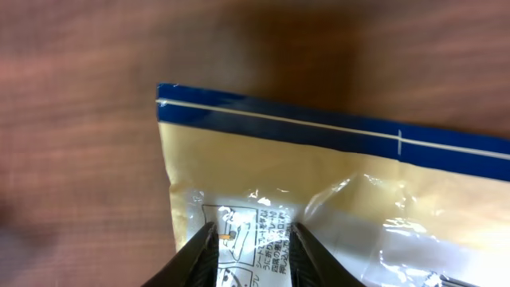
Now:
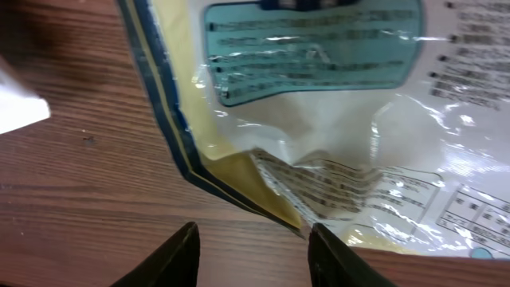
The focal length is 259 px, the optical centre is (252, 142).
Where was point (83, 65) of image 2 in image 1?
[33, 240]
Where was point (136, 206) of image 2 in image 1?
out of view
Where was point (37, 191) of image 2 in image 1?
out of view
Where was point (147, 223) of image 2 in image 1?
out of view
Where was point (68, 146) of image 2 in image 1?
out of view
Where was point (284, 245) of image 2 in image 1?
out of view
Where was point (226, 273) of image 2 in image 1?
out of view
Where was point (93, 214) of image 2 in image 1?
out of view
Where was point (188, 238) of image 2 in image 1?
on the gripper
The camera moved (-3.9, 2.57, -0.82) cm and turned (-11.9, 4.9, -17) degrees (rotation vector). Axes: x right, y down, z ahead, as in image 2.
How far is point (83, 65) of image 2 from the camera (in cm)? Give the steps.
Match in image 1: (33, 240)
Lens distortion: small
With the camera's turn undone = (33, 240) rotated by (11.9, -4.9, 17) degrees = (-13, 115)
Shift in x = -13 - 83 = -96 px
Pixels from centre = -13 - 252 = -265 px
Depth = (focal length · move right - pixels from centre · move ahead) / shift = (259 · (-3.9) - (-265) · (-0.82)) / (-96) = (-1010.1 - 217.3) / (-96) = -1227.4 / (-96) = 12.8 cm
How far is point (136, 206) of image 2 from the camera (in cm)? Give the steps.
Match in image 1: out of view, so can't triangulate
Depth ≈ 18.4 cm
